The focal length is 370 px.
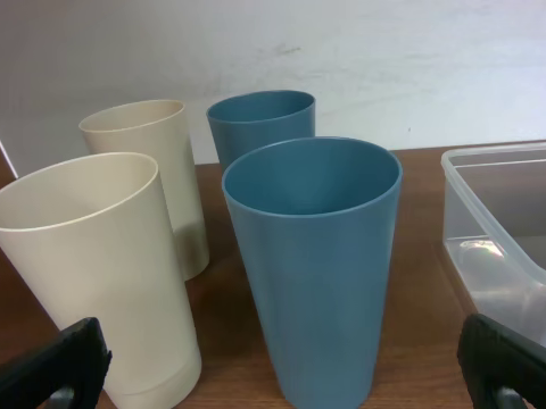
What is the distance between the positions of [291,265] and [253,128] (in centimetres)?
14.6

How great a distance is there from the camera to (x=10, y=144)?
667 mm

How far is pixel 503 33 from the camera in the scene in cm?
51.0

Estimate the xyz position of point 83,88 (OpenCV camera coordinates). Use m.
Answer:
(-0.305, -0.188, 0.604)

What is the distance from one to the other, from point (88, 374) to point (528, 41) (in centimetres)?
65.1

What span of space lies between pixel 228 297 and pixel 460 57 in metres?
0.47

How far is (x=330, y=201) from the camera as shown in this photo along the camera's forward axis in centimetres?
24.1

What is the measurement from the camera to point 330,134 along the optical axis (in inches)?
24.00

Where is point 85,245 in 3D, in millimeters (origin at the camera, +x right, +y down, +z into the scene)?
(-91, 20, 183)

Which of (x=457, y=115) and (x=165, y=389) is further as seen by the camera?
(x=457, y=115)

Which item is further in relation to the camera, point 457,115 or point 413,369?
point 457,115

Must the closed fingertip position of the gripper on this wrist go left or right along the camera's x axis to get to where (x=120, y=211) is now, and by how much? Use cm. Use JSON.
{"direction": "left", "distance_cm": 7.8}

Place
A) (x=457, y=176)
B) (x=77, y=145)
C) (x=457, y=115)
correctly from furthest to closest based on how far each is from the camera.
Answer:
(x=77, y=145)
(x=457, y=115)
(x=457, y=176)

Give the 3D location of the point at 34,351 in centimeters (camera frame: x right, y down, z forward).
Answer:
(-4.8, 2.9, 7.5)

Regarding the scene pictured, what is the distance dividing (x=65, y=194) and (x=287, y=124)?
16.1cm

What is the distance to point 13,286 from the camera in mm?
413

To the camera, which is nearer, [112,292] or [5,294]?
[112,292]

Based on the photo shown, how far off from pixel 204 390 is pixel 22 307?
0.763 feet

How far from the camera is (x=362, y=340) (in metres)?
0.21

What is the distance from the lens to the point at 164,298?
224mm

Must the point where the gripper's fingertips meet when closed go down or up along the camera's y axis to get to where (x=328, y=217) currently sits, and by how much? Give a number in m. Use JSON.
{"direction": "up", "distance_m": 0.028}

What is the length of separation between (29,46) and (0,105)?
0.405ft

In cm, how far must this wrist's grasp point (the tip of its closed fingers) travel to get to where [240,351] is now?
22.4

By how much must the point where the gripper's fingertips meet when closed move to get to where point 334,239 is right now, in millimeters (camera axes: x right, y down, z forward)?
(24, -19, 65)

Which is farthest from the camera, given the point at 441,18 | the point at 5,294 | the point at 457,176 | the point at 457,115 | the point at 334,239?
the point at 457,115

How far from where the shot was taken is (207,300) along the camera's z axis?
1.169 ft

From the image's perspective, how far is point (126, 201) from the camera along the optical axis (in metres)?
0.19
